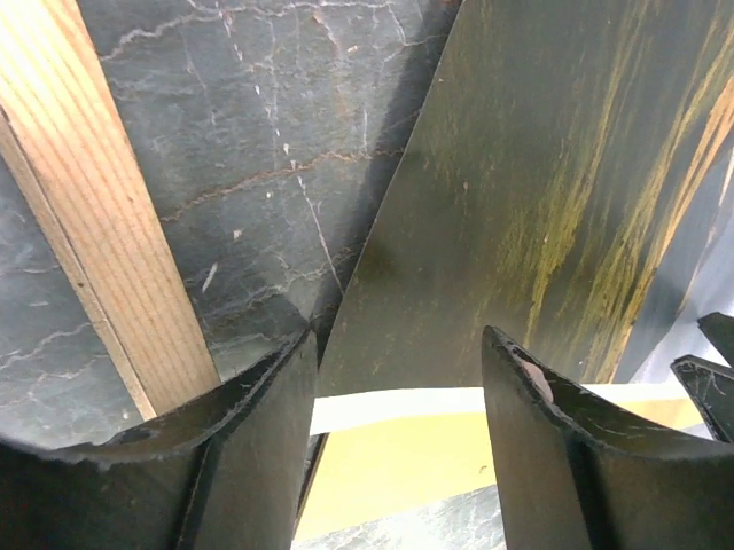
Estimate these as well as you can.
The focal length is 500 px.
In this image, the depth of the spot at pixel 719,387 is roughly 242 mm.
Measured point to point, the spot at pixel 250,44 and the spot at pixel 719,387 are 269 mm apart.
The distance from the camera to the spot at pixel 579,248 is 205 mm.
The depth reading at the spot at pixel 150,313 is 103 mm.
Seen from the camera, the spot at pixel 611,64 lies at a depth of 166 mm.
